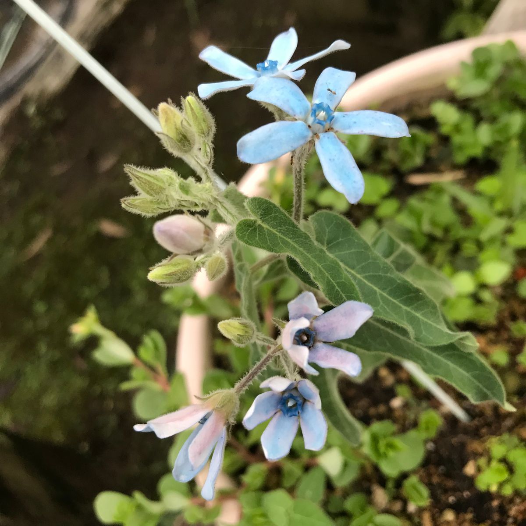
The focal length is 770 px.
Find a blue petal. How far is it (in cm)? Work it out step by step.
Position in the image: (370, 124)
Endpoints: (333, 120), (406, 127)
Apparent span = sqrt((406 - 333)^2 + (127 - 120)^2) = 73 px
Physical span ≈ 1.2 cm
Distance from the camera = focal length * physical span / apparent span = 770 * 1.2 / 73 = 12.7 cm
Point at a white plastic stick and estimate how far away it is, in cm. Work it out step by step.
Position in the image: (436, 390)
Endpoints: (403, 360), (468, 421)
Apparent span = sqrt((468 - 403)^2 + (421 - 360)^2) = 89 px
Physical span ≈ 2.2 cm
Distance from the camera = focal length * physical span / apparent span = 770 * 2.2 / 89 = 19.0 cm
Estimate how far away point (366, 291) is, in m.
0.139
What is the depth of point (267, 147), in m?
0.124
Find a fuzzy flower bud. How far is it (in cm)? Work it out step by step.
Position in the image: (182, 234)
Endpoints: (153, 231), (211, 236)
Apparent span = sqrt((211 - 153)^2 + (236 - 231)^2) = 58 px
Physical span ≈ 1.1 cm
Distance from the camera = focal length * physical span / apparent span = 770 * 1.1 / 58 = 14.6 cm
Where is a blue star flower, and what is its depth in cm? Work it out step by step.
Position in the image: (316, 127)
Endpoints: (247, 95), (407, 135)
Apparent span = sqrt((407 - 247)^2 + (135 - 95)^2) = 165 px
Physical span ≈ 2.8 cm
Distance from the camera = focal length * physical span / apparent span = 770 * 2.8 / 165 = 13.1 cm
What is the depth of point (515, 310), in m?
0.207
